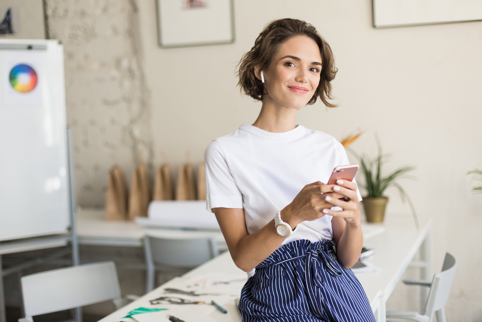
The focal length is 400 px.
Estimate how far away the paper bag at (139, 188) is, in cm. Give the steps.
Edge pixels: (140, 164), (133, 220)
Real size ≈ 37.0 cm
Apparent size = √((140 - 133)² + (220 - 164)²) = 56 px
Distance = focal length · real size / apparent size = 400 · 37.0 / 56 = 264.3 cm
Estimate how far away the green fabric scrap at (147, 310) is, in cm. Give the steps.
Edge pixels: (122, 318), (165, 308)
Real size ≈ 13.1 cm
Apparent size = √((165 - 122)² + (318 - 308)²) = 44 px
Distance = focal length · real size / apparent size = 400 · 13.1 / 44 = 119.1 cm
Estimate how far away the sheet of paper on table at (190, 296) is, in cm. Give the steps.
Edge pixels: (135, 317), (240, 317)
Real size ≈ 37.1 cm
Apparent size = 240 - 135 = 105 px
Distance = focal length · real size / apparent size = 400 · 37.1 / 105 = 141.3 cm
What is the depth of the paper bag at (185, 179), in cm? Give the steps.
Edge pixels: (185, 164), (185, 200)
Real size ≈ 23.3 cm
Apparent size = 200 - 164 = 36 px
Distance = focal length · real size / apparent size = 400 · 23.3 / 36 = 258.9 cm
